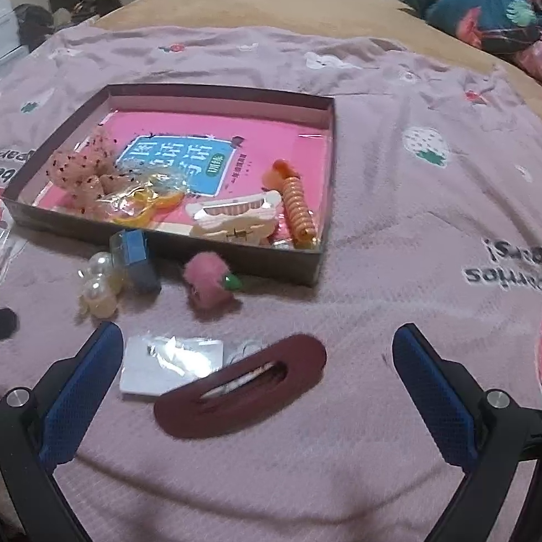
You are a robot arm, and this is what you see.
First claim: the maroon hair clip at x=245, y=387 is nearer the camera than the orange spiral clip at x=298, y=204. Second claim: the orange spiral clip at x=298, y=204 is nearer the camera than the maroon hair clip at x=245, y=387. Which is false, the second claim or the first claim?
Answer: the second claim
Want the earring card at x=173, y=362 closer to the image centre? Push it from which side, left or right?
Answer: left
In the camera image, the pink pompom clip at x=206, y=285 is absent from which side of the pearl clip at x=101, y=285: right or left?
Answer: left
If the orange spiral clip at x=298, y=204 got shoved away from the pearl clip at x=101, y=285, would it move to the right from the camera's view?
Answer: yes
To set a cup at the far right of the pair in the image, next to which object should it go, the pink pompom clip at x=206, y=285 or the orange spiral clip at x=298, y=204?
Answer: the orange spiral clip
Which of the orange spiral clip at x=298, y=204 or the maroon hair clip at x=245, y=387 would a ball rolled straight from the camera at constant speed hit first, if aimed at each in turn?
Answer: the maroon hair clip
